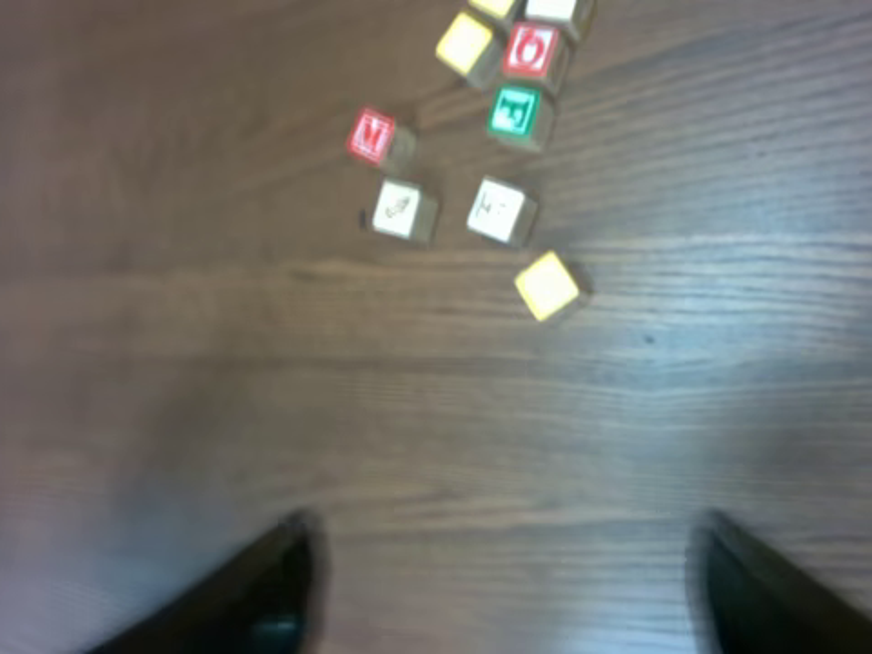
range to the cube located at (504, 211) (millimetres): 358
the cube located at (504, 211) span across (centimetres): 3.9
